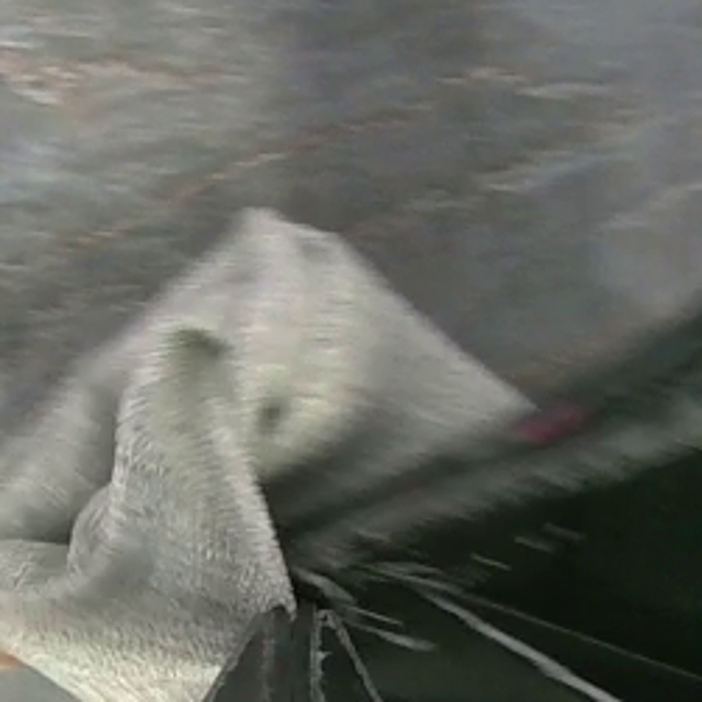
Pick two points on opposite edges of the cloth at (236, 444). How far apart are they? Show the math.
True span ~ 7.8 cm
Edges: (9, 651), (398, 297)
Span in the image = sqrt((398 - 9)**2 + (651 - 297)**2) = 526 px
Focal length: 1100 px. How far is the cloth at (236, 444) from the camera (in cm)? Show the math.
Depth = focal length * true span / span in the image = 1100 * 7.8 / 526 = 16.3 cm
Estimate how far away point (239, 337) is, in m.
0.16
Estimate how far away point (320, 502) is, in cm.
15.6
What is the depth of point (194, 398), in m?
0.15
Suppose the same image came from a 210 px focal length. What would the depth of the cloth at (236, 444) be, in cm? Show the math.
Depth = focal length * true span / span in the image = 210 * 7.8 / 526 = 3.1 cm
